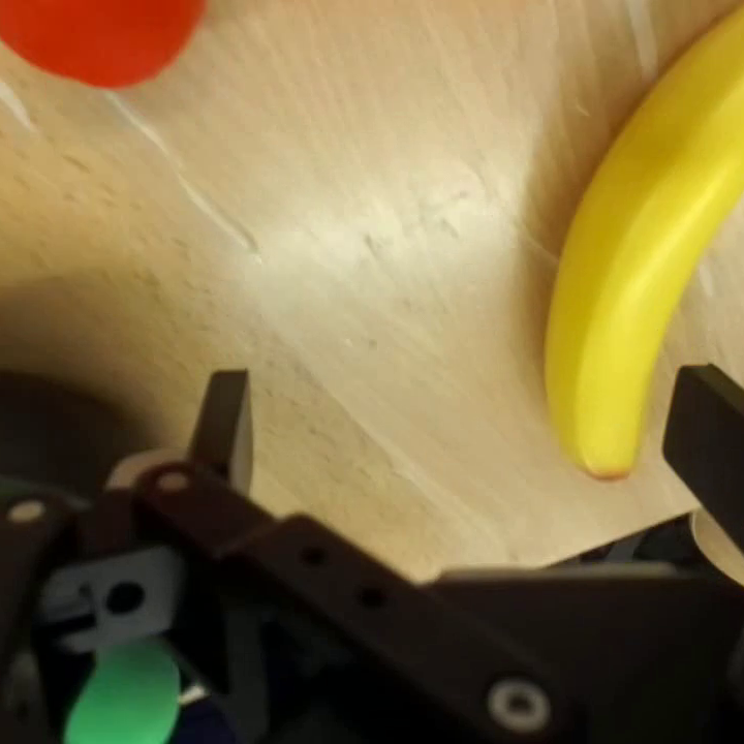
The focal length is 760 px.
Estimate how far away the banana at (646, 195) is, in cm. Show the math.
Actual span ≈ 3.4 cm
Opposite edges: (598, 171), (716, 231)
Apparent span = √((716 − 598)² + (231 − 171)²) = 132 px
Distance from the camera = focal length × actual span / apparent span = 760 × 3.4 / 132 = 19.6 cm
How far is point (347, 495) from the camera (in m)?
0.322
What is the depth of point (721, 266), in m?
0.255
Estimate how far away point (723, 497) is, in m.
0.141
